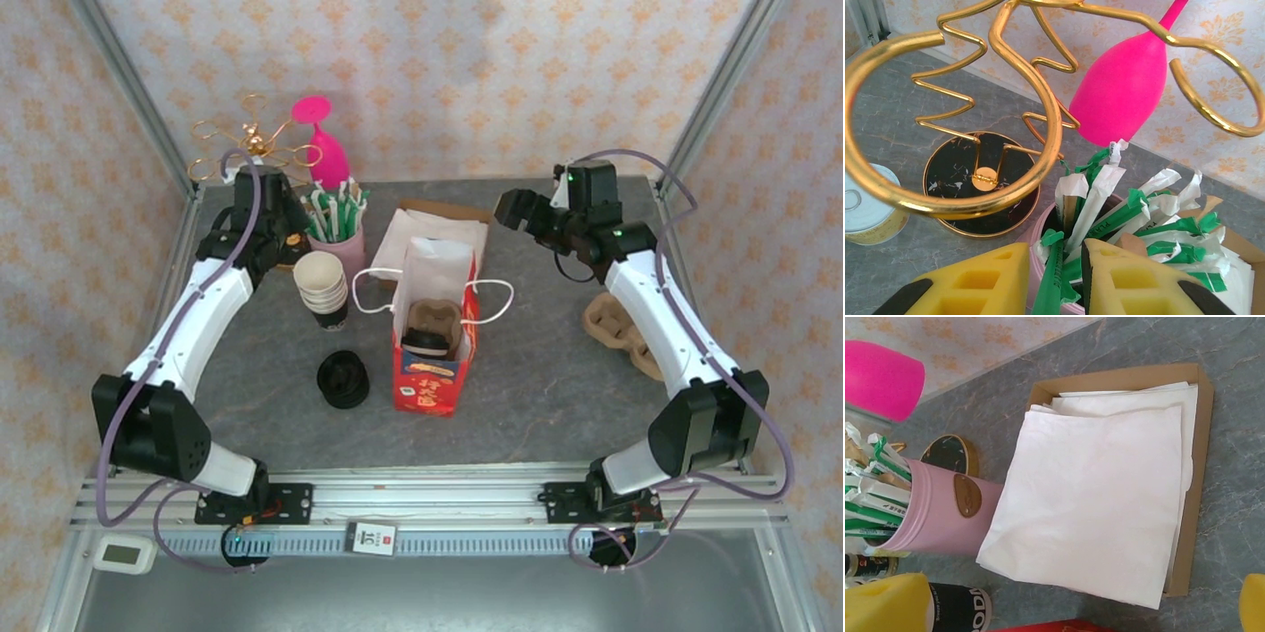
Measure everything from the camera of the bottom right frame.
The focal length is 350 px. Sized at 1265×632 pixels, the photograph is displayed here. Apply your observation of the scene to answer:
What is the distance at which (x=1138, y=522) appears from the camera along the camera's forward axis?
33.0cm

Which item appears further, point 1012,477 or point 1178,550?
point 1012,477

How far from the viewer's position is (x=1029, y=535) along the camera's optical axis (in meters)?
0.390

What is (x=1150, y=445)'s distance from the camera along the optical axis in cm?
35.1

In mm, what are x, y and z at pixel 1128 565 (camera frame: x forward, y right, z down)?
(304, 65, 79)

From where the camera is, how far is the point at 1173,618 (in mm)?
326

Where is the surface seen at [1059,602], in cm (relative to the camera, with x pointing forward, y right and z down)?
(41.1, 0.5, 14.9)

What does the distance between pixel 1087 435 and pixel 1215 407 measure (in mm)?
143

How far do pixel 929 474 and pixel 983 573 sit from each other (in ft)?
0.586

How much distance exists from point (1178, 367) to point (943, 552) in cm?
33.8

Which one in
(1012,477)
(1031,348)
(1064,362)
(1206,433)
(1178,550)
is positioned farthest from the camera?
(1031,348)

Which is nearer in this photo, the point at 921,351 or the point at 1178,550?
the point at 1178,550

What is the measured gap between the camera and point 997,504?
46.1cm

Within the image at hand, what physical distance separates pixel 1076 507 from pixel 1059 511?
0.020 meters

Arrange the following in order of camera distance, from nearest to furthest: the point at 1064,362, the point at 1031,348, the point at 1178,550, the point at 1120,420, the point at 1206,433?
the point at 1178,550
the point at 1206,433
the point at 1120,420
the point at 1064,362
the point at 1031,348

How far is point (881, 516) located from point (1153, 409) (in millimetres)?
298

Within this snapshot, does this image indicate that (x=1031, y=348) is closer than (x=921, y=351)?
Yes

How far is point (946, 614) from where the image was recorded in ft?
1.357

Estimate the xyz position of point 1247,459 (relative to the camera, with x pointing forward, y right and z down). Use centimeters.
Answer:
(31.4, 18.2, -1.4)

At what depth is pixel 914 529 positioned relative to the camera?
37.9 cm

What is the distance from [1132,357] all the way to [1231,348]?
0.390 feet

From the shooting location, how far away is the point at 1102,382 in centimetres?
39.3

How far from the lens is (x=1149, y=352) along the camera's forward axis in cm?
41.2
